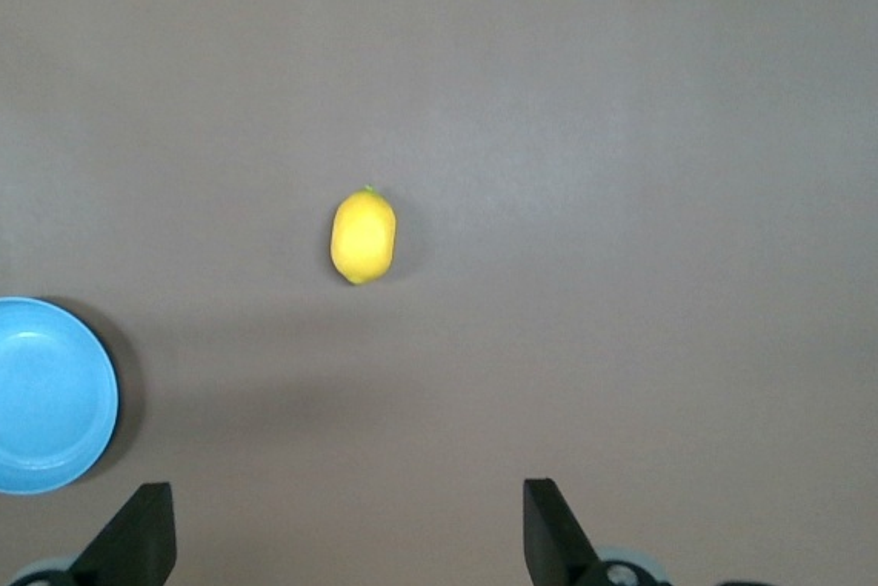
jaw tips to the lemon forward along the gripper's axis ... 37.7 cm
